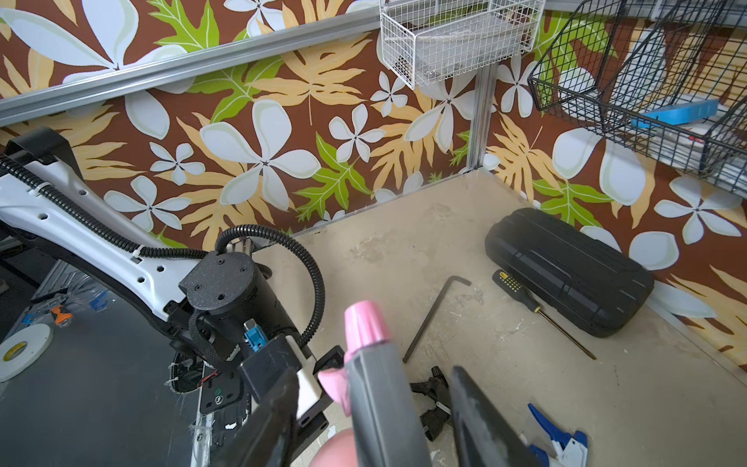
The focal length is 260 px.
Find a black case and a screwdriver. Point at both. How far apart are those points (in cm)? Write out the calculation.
Black case: pixel (577, 273), depth ≈ 44.7 cm
Screwdriver: pixel (507, 283), depth ≈ 50.6 cm
Offset across the image ≈ 9.3 cm
Depth offset = 50.6 - 44.7 = 5.9 cm
Total distance = √(offset across the image² + depth offset²) = √(9.3² + 5.9²) = 11.0 cm
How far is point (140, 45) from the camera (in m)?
0.436
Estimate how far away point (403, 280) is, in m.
0.574
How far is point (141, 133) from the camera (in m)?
0.511
